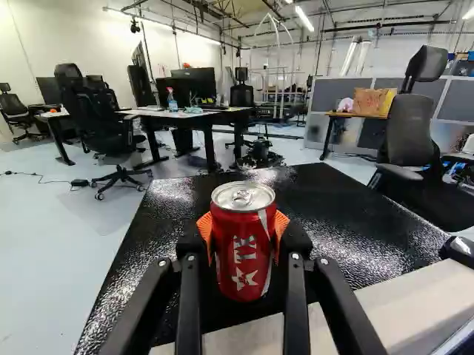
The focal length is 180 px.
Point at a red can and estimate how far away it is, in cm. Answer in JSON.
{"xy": [239, 254], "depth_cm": 14.9}
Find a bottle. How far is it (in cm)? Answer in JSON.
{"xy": [172, 103], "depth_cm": 187.0}
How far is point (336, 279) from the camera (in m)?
0.109
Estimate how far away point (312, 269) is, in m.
0.122
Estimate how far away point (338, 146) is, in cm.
317.5
